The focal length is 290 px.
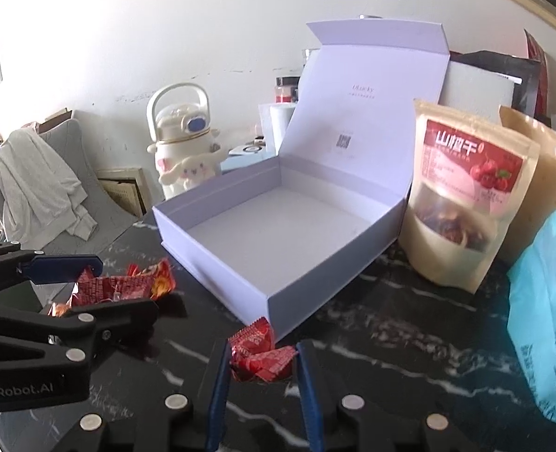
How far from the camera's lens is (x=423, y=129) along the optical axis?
0.877ft

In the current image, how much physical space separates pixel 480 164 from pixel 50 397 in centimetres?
33.2

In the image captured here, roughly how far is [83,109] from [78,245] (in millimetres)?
573

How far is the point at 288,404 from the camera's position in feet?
0.611

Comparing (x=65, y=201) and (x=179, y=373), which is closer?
(x=179, y=373)

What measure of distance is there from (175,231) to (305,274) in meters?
0.160

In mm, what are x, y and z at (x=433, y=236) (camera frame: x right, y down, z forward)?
(165, 6, 272)

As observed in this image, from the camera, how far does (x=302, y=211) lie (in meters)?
0.412

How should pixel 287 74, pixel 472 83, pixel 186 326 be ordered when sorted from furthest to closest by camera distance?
pixel 287 74
pixel 472 83
pixel 186 326

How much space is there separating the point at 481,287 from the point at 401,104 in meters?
0.249

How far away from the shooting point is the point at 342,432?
0.198ft

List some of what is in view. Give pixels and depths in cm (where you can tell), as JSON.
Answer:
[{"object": "white box", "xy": [217, 257]}, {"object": "small red packet", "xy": [264, 359], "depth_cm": 10.3}]

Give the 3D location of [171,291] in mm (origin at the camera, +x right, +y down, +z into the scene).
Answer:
(-119, 70, 296)

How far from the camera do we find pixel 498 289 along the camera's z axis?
10.43 inches

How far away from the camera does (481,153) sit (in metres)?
0.215

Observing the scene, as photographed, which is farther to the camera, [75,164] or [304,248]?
[75,164]

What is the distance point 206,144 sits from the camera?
0.395 m

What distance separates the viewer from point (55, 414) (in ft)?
0.526
